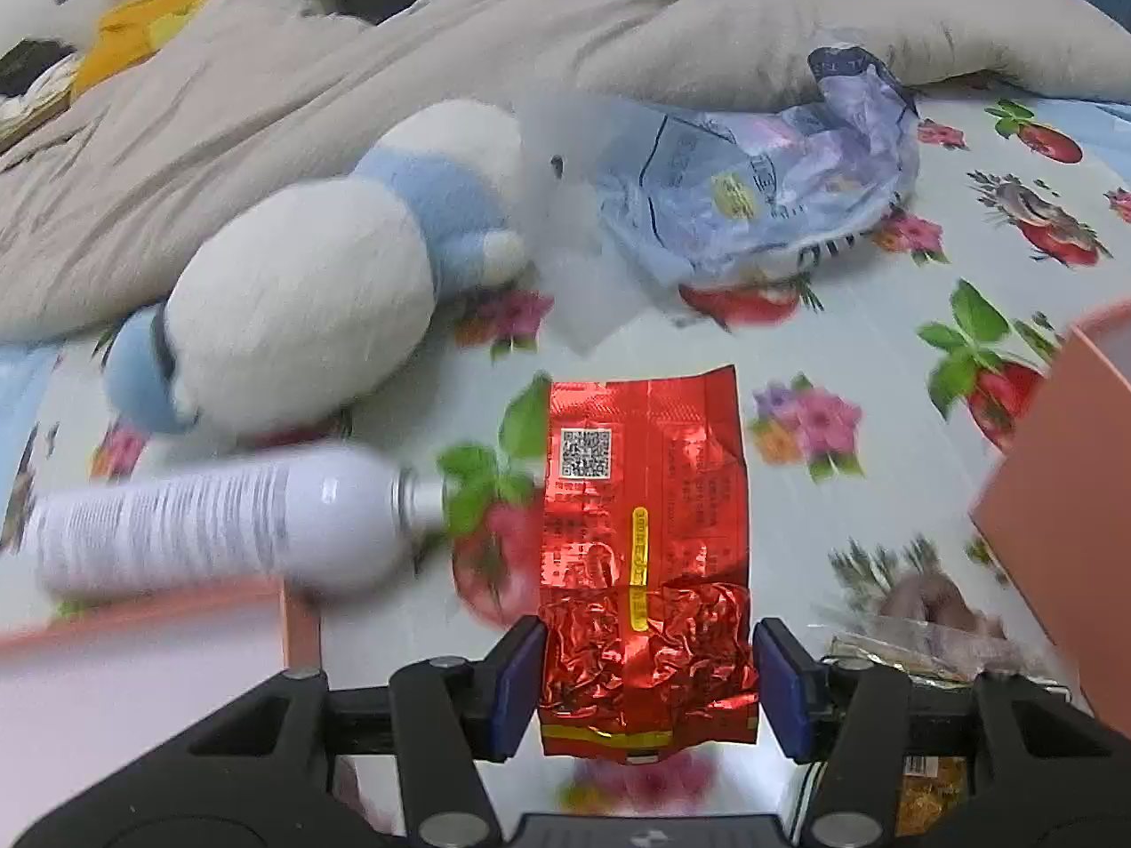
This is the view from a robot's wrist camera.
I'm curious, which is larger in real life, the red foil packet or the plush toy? The plush toy
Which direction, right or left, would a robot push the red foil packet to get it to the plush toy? Left
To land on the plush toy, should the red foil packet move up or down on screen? Up
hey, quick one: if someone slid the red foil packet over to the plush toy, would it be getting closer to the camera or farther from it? Farther
